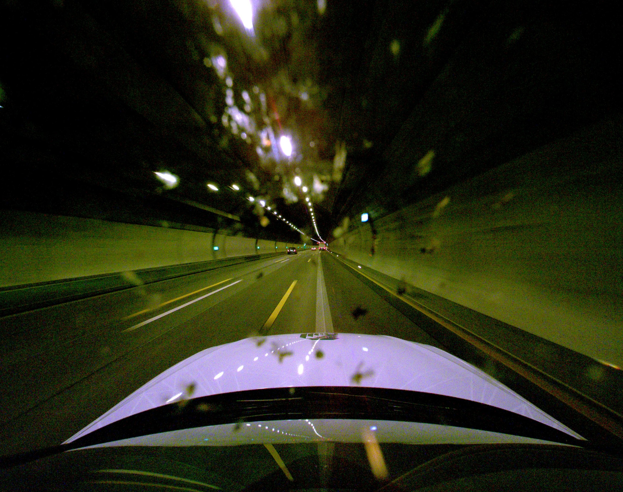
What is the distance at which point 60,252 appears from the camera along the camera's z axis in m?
11.0

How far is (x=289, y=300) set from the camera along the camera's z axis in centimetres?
684

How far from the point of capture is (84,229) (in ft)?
39.4

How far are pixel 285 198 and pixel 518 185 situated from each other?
29.8 meters

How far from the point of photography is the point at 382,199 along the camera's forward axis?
1162 centimetres

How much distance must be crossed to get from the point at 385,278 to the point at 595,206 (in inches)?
287

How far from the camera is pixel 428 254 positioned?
7747mm

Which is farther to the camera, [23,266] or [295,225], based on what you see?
[295,225]

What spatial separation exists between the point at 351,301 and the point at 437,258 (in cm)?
309

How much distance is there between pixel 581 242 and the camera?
10.8 feet

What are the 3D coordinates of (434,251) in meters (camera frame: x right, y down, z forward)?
(3.75, 0.22, 7.38)

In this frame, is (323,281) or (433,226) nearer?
(433,226)

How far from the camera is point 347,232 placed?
28.3 meters

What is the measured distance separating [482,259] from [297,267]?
43.3 feet

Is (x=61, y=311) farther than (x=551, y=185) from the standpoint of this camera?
Yes

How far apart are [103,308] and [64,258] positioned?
8.40 meters

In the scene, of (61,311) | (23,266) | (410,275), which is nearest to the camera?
(61,311)

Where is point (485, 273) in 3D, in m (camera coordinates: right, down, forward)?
(3.67, 0.62, 5.05)

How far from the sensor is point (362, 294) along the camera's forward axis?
740 centimetres

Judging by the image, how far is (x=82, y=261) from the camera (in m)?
11.9

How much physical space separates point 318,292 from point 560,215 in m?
6.00

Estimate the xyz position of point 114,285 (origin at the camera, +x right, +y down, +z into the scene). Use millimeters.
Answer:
(-7080, 1419, 8181)

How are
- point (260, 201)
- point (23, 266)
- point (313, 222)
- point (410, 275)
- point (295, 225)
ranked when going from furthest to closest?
point (295, 225), point (313, 222), point (260, 201), point (23, 266), point (410, 275)
